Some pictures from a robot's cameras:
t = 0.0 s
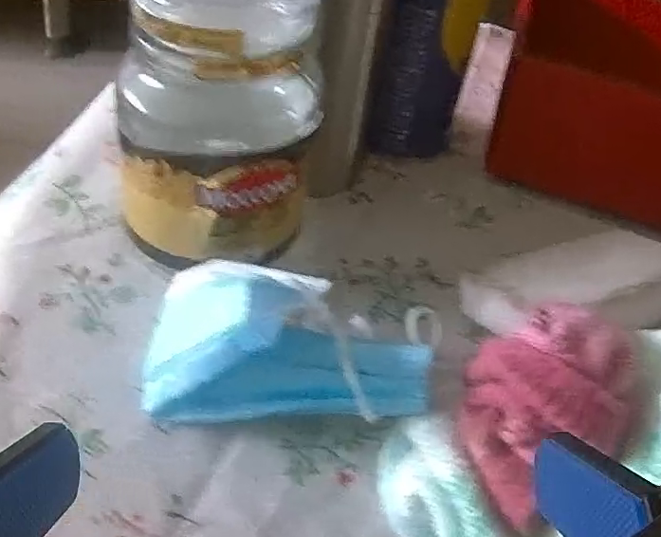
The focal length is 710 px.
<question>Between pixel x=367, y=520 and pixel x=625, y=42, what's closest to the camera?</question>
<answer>When pixel x=367, y=520 and pixel x=625, y=42 are compared by distance to the camera, the closer is pixel x=367, y=520.</answer>
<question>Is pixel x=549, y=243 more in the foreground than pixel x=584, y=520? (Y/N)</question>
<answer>N</answer>
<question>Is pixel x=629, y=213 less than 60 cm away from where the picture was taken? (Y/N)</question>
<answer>Y</answer>
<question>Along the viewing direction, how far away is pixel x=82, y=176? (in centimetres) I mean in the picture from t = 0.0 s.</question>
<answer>From the lens, pixel x=82, y=176 is about 32.6 cm away.</answer>
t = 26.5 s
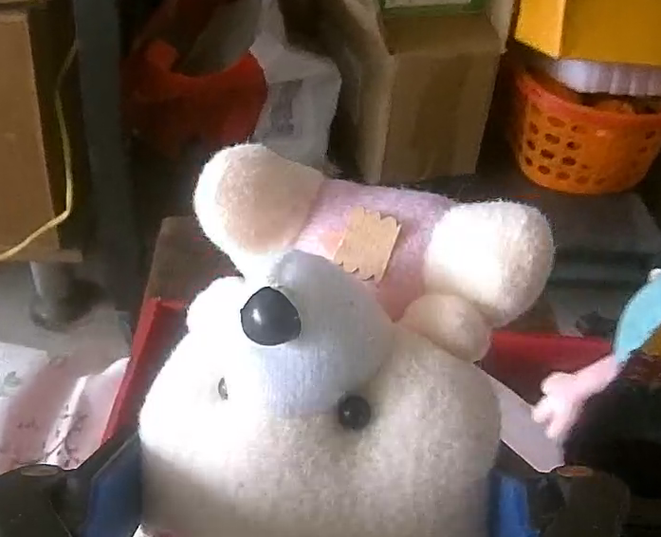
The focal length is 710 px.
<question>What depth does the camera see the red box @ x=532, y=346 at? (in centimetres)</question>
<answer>Along the camera's viewing axis, the red box @ x=532, y=346 is 32.5 cm out.</answer>
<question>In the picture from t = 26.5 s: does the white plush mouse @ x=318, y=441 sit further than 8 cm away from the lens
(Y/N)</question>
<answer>Y</answer>
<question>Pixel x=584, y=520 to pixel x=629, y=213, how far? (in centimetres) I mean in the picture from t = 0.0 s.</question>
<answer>The actual distance between pixel x=584, y=520 and pixel x=629, y=213 is close to 27.0 cm.</answer>
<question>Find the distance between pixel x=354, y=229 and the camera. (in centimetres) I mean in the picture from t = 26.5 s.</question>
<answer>The camera's distance to pixel x=354, y=229 comes out to 13.5 cm.</answer>
